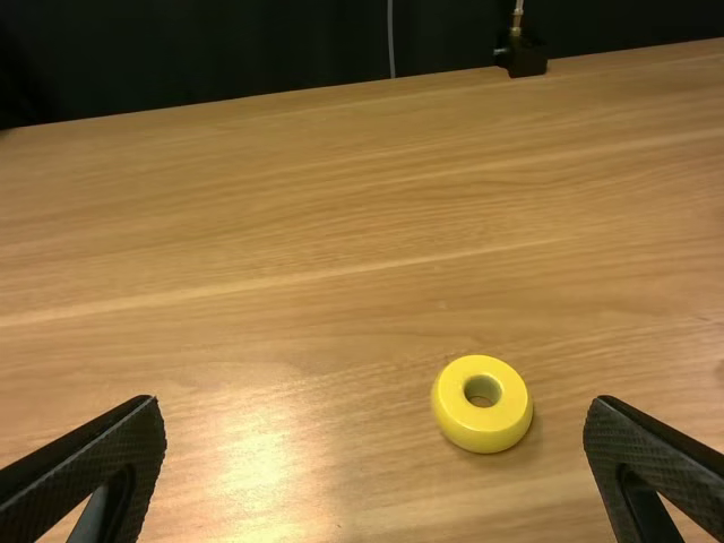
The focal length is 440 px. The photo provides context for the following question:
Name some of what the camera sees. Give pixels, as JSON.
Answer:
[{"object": "yellow ring", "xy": [481, 430]}]

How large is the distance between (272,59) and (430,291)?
425 mm

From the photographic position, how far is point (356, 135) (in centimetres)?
46.4

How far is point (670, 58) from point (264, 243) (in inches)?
22.34

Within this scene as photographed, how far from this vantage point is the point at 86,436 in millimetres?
68

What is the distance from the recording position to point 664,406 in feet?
0.719

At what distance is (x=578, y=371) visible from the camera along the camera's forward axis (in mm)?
238

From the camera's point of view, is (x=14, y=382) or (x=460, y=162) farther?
(x=460, y=162)

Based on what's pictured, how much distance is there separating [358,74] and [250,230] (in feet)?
1.093

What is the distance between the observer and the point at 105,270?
1.090 feet

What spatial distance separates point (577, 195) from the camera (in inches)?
14.05

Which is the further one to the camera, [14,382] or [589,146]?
[589,146]

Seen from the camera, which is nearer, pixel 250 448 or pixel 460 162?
pixel 250 448

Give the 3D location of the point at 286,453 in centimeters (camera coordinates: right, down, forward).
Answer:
(-3.9, 9.1, 21.8)

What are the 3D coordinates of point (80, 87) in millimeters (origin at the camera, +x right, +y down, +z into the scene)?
(-364, -232, 559)

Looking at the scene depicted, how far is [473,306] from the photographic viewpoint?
0.915ft

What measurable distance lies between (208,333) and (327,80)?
0.426 m

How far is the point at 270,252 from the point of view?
333mm
